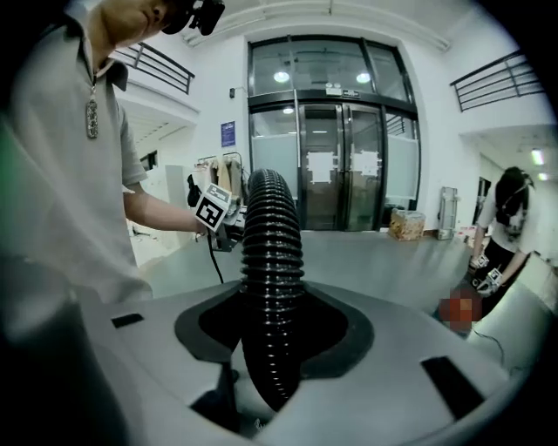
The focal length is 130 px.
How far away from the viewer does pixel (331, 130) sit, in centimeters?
~209cm

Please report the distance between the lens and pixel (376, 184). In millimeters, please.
~2195mm

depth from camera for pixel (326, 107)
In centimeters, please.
~197cm

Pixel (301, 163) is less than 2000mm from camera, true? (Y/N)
N

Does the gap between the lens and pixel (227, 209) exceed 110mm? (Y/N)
Y

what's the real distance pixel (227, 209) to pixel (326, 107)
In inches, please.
~113in

